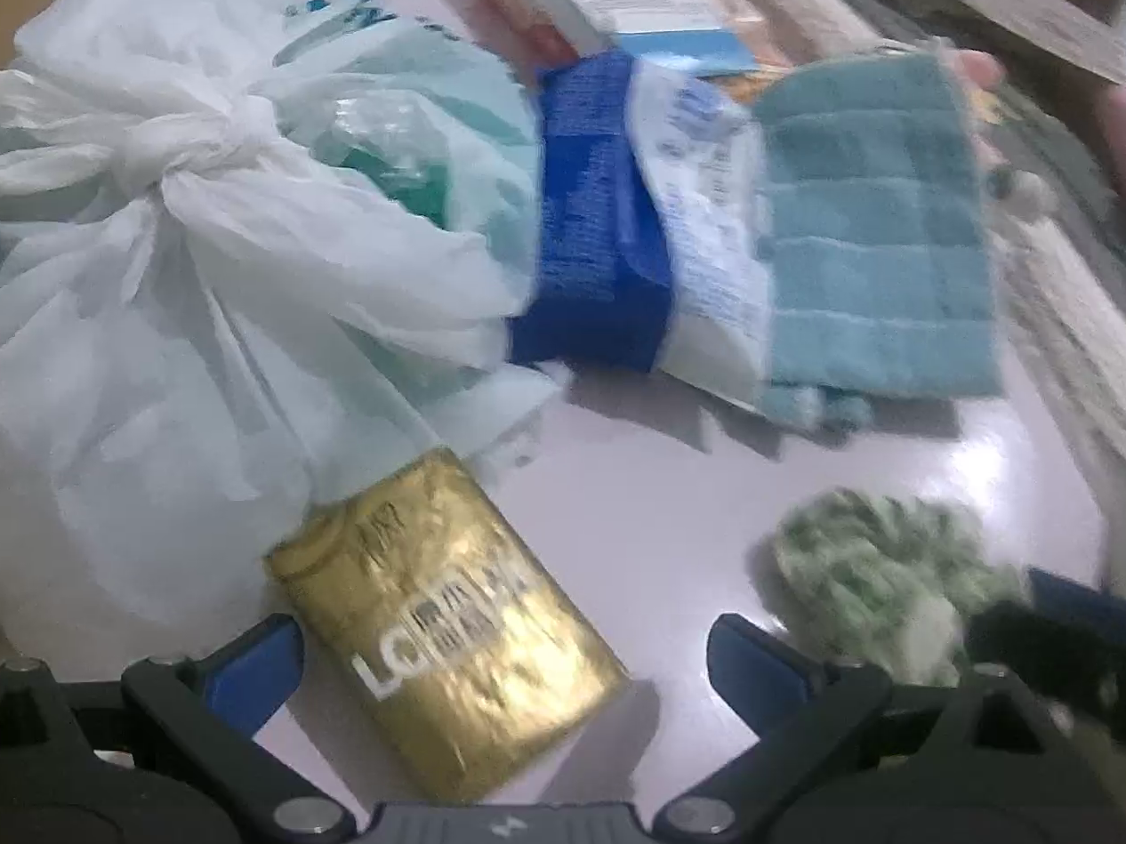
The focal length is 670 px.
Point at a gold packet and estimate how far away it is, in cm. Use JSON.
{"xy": [466, 653], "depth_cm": 13.8}
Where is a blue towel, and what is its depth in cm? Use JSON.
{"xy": [877, 252], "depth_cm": 20.6}
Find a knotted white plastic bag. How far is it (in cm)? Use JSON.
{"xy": [205, 335], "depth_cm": 12.8}
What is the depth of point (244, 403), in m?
0.133
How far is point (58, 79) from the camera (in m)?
0.105
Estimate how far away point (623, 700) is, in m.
0.168
